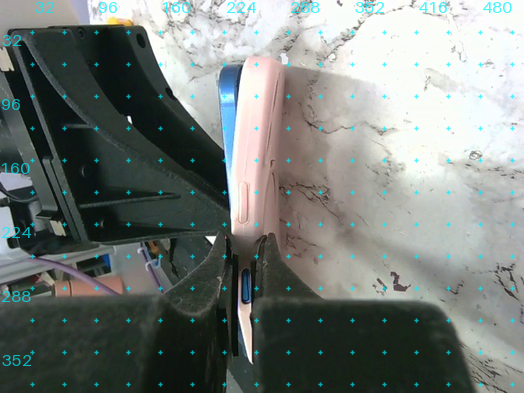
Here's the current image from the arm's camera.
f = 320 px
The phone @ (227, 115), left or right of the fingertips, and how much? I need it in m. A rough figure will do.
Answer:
0.01 m left
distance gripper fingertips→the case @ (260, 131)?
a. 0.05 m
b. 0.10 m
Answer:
a
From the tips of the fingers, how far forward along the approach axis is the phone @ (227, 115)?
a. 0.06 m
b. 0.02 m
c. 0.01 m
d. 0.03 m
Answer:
d
